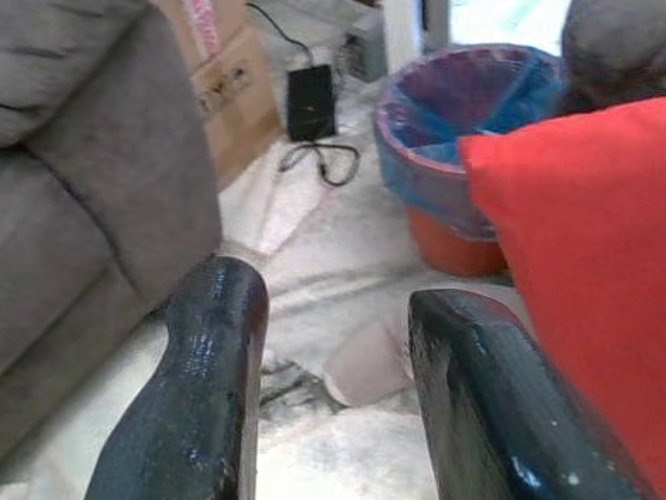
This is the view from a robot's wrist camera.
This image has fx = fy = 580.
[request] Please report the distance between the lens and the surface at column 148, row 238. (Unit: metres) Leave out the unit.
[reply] 0.764
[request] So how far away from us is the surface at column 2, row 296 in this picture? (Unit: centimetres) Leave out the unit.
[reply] 59.5
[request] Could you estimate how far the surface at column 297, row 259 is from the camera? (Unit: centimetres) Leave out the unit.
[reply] 96.9
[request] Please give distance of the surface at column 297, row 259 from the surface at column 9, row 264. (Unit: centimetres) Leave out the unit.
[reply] 47.4
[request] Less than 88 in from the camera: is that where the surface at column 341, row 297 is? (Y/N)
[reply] Y
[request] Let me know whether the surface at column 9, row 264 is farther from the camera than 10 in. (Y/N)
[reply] Y
